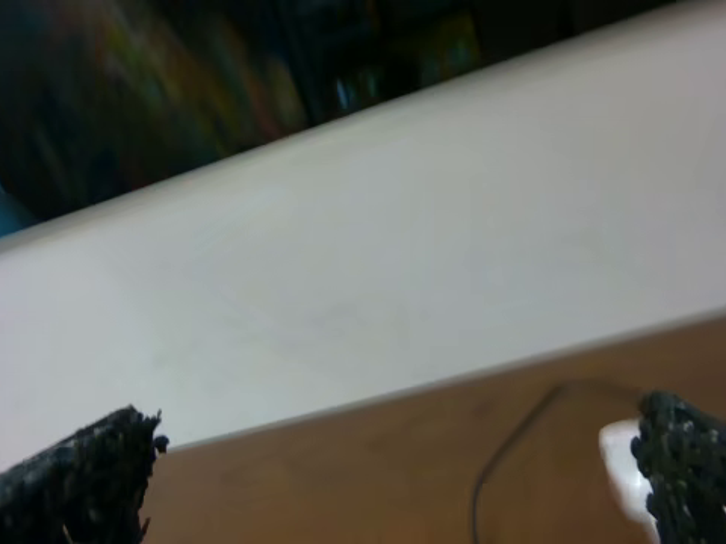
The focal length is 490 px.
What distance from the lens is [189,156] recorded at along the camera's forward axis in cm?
74.8

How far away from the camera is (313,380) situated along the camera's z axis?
0.698 metres

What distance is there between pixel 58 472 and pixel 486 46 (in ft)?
2.367

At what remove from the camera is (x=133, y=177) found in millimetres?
763

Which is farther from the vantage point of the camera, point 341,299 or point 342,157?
point 341,299

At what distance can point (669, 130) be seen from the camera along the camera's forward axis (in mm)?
560

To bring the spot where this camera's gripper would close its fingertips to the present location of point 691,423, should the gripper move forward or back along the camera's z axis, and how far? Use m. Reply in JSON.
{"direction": "back", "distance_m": 0.018}

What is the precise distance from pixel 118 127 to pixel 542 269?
2.126 feet

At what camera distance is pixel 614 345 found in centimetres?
61.9

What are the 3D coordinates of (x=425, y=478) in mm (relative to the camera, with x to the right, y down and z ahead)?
(66, 217, 512)

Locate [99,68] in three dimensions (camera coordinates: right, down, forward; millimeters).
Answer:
(-389, -300, 732)

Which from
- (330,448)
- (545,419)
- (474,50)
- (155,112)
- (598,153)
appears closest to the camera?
(545,419)

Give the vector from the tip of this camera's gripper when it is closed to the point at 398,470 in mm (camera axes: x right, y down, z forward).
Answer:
(36, 184, 443)

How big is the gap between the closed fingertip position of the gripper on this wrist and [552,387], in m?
0.543

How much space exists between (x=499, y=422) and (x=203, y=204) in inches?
17.98

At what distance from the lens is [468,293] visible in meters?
0.641

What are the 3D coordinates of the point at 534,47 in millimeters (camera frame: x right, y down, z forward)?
(236, -308, 660)

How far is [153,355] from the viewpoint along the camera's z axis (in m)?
0.714

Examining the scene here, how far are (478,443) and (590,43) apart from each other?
475 mm

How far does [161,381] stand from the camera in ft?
2.374

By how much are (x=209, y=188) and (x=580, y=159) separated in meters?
0.465

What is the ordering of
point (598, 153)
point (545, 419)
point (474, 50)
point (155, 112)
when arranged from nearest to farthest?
point (545, 419) → point (598, 153) → point (474, 50) → point (155, 112)

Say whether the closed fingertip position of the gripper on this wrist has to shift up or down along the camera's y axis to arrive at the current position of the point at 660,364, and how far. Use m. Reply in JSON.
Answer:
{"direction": "down", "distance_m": 0.073}

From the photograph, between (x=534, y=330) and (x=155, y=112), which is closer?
(x=534, y=330)

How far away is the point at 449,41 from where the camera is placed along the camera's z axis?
67.7 centimetres

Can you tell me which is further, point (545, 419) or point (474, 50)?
point (474, 50)

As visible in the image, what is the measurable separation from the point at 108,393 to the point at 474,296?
1.815ft
